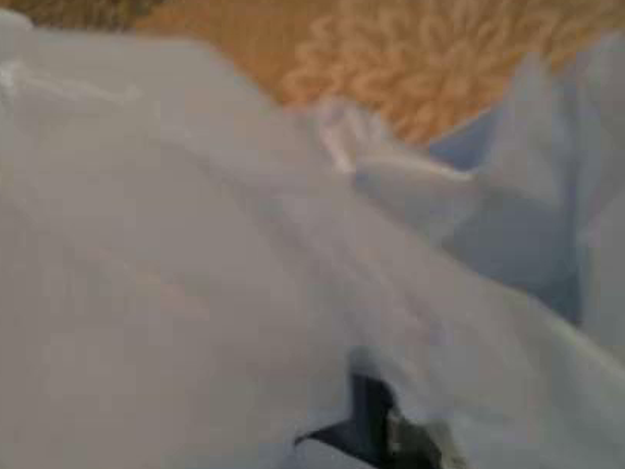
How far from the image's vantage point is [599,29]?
1.874 feet

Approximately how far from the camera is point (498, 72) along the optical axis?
577 mm

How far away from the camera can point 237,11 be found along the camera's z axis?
74.0cm

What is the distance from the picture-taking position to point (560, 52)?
56.9cm

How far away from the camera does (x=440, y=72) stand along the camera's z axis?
0.597m

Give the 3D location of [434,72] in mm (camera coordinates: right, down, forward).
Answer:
(148, -147, 599)

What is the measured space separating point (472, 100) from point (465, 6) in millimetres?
123

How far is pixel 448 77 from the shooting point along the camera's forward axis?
59.1cm

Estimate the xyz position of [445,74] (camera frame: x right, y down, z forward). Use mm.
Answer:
(160, -145, 595)

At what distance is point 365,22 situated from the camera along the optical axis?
0.666 meters

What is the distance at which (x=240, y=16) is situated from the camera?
0.733m

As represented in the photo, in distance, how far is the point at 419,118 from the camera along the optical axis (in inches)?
22.65

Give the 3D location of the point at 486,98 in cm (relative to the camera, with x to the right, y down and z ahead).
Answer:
(19.9, -11.6, 56.5)
